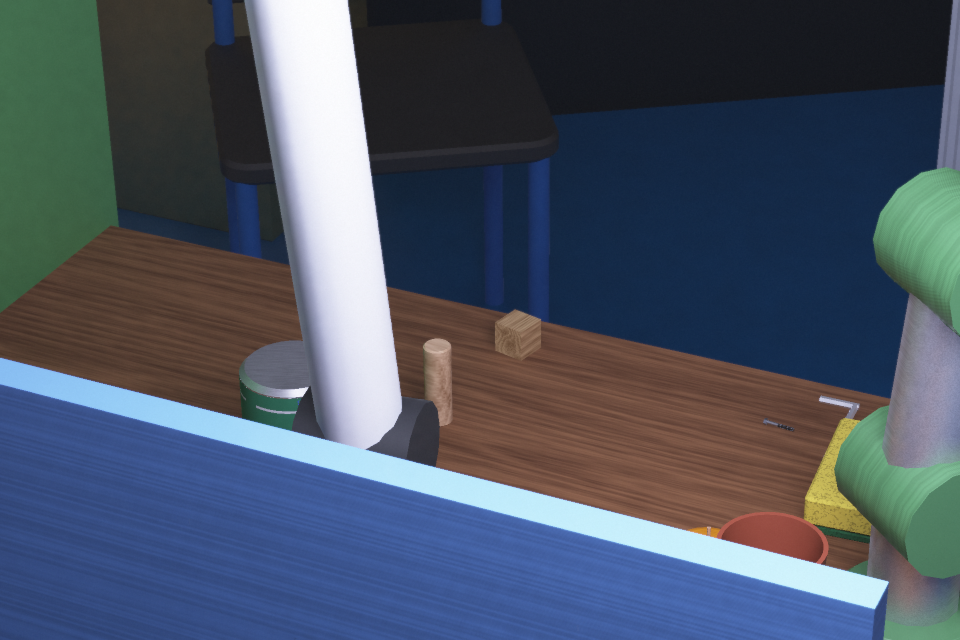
Prompt: Please tell me the depth of the cylinder near (x=438, y=377) as seen from the camera. Roughly is fine.
Response: About 6 ft

Prompt: Please tell me the depth of the block near (x=518, y=335) as seen from the camera. Roughly is fine.
Response: About 6 ft

Prompt: What's the depth to pixel (x=433, y=390)? Roughly is fine.
Response: About 6 ft

Prompt: Pixel (x=890, y=628) nearer to the lens than pixel (x=442, y=412)? Answer yes or no.
Response: Yes

Prompt: I want to know how far pixel (x=252, y=66) is from the camera. Roughly is fine.
Response: About 11 ft

